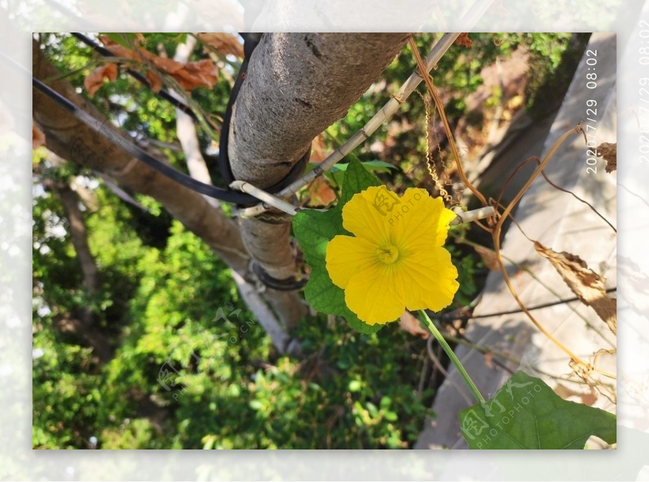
**Ignore everything else; how wide is the yellow flower at x=393, y=254? Answer in cm.**
About 7.5 cm

**Where along the depth axis is the green leaf at x=317, y=243, counting from the camera? Answer in cm.**
About 32.8 cm

**Let me know the depth of the yellow flower at x=393, y=254. Answer in cm.**
About 30.8 cm

**What's the distance between the green leaf at x=317, y=243 and the brown dried leaf on branch at x=168, y=66? Answer in cm.**
About 26.5 cm

